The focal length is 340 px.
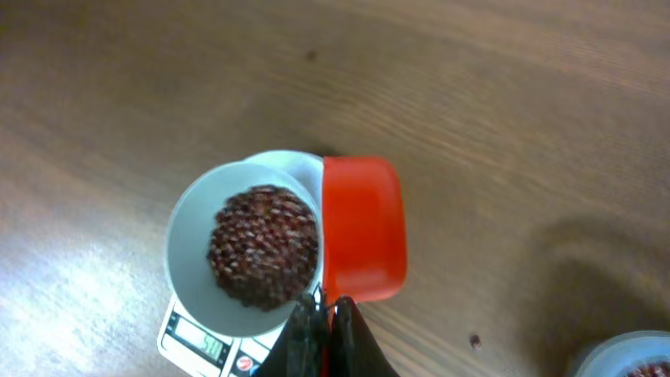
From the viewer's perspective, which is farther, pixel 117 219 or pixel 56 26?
pixel 56 26

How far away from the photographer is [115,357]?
342 millimetres

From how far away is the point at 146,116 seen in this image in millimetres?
379

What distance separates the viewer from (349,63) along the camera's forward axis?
12.91 inches

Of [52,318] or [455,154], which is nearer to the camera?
[455,154]

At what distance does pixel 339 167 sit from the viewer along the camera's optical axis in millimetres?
123

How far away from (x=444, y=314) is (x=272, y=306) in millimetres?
137

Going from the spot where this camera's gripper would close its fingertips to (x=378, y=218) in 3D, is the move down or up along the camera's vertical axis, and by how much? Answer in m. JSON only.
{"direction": "up", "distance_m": 0.024}

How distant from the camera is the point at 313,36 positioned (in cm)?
34.2

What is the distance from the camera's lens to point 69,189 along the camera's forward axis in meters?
0.391

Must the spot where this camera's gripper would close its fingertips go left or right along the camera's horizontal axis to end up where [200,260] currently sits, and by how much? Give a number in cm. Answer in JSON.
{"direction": "left", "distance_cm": 10.5}

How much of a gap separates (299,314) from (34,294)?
0.456 meters

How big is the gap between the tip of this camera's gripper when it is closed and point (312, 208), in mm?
161

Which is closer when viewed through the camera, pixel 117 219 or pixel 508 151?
pixel 508 151

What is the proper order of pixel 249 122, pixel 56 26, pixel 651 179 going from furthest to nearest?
pixel 56 26 > pixel 249 122 > pixel 651 179

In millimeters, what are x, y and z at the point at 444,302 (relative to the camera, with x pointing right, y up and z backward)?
(91, -93, -274)

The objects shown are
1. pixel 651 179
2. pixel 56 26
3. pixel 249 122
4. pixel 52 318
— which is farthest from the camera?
pixel 56 26

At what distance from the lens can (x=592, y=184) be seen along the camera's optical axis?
0.261 meters

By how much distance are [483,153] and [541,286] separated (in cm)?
11.3

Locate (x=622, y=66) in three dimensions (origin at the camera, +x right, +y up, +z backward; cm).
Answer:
(23.2, 9.7, -26.9)

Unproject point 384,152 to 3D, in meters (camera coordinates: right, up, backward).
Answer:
(0.047, 0.032, -0.305)

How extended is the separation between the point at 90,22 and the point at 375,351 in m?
0.537

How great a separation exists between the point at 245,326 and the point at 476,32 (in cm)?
31.0

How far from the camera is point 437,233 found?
0.284 m

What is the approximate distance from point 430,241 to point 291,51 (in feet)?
0.754

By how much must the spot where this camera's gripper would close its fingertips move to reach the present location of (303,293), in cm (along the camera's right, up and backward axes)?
(-2.2, -4.5, -16.1)

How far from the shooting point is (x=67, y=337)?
360 mm
